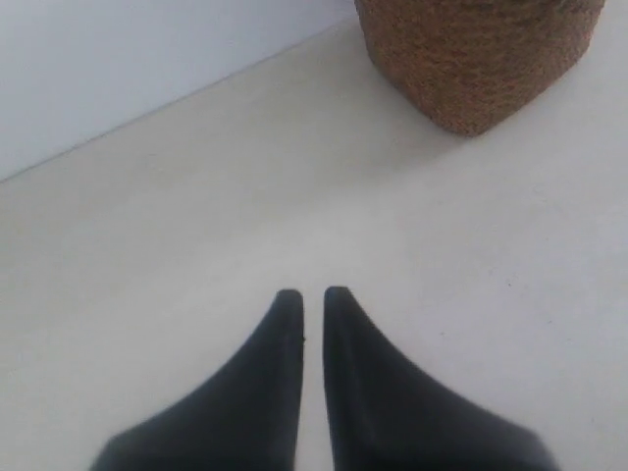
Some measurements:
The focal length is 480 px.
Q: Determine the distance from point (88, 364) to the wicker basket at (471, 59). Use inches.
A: 16.8
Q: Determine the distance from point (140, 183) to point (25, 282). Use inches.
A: 6.1
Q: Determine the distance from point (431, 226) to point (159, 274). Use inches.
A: 10.5
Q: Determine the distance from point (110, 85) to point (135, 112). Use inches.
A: 1.9
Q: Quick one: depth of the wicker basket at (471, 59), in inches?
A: 14.7
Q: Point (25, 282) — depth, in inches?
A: 20.2
